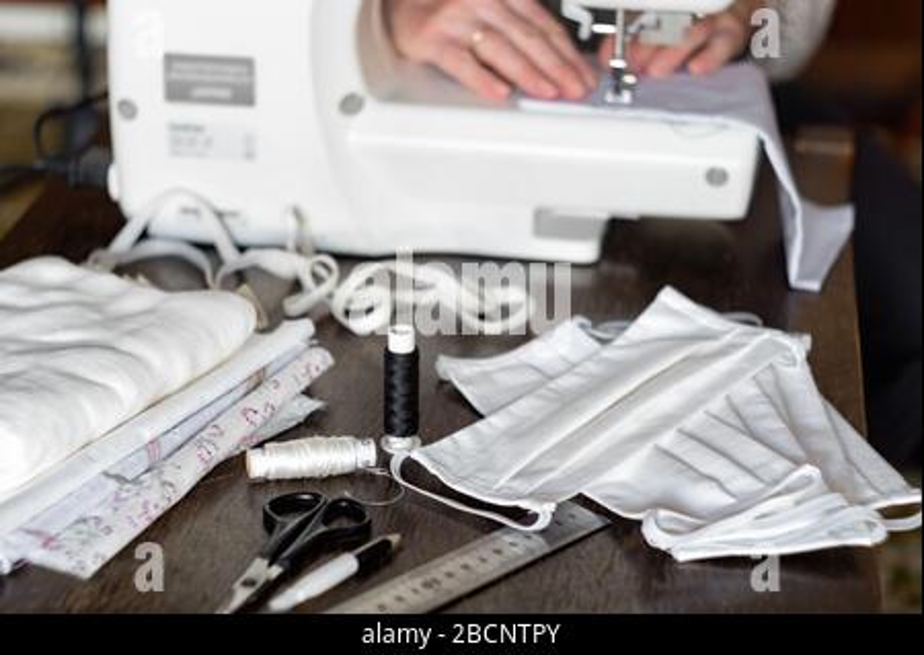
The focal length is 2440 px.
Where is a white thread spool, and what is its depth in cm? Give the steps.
Location: (311, 458)
Edge pixels: (247, 465), (376, 452)
Apparent size = √((376 - 247)² + (465 - 452)²) = 130 px
True size ≈ 5.9 cm
Distance from the camera = focal length × true size / apparent size = 2440 × 5.9 / 130 = 110.7 cm
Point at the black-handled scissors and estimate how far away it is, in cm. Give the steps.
Location: (298, 538)
Edge pixels: (218, 610), (356, 502)
Apparent size = √((356 - 218)² + (610 - 502)²) = 175 px
True size ≈ 7.6 cm
Distance from the camera = focal length × true size / apparent size = 2440 × 7.6 / 175 = 106.0 cm
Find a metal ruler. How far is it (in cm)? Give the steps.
Location: (473, 565)
Edge pixels: (327, 612), (602, 518)
Apparent size = √((602 - 327)² + (612 - 518)²) = 291 px
True size ≈ 12.4 cm
Distance from the camera = focal length × true size / apparent size = 2440 × 12.4 / 291 = 104.0 cm
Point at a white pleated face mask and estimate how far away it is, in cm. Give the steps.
Location: (602, 409)
Edge pixels: (397, 475), (787, 335)
Apparent size = √((787 - 397)² + (475 - 335)²) = 414 px
True size ≈ 19.7 cm
Distance from the camera = focal length × true size / apparent size = 2440 × 19.7 / 414 = 116.1 cm
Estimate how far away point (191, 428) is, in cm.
113.7
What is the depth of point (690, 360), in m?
1.202
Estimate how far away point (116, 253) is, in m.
1.354
